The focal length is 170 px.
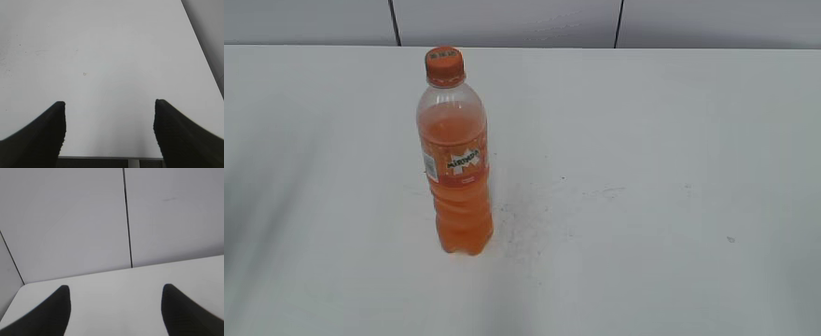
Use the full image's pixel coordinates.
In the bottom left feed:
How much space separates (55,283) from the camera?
1.826 feet

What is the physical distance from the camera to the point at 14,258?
20.89 inches

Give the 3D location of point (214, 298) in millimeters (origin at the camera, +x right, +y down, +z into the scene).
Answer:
(243, 124, 410)

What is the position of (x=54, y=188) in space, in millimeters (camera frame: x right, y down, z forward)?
(-145, -147, 440)

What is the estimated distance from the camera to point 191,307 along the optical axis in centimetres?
8.8

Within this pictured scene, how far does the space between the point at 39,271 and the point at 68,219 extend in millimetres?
210

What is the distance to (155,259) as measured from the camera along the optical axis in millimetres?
578

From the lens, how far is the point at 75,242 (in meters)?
0.52

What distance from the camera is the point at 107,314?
1.368 feet

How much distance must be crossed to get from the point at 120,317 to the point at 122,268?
7.96 inches

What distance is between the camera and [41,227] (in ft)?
1.60

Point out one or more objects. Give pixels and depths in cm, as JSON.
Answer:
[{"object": "wall", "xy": [87, 220], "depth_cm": 49.0}]

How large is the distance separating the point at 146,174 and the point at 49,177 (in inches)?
9.60

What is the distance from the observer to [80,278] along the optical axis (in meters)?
0.56

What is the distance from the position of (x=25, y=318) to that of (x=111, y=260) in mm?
487
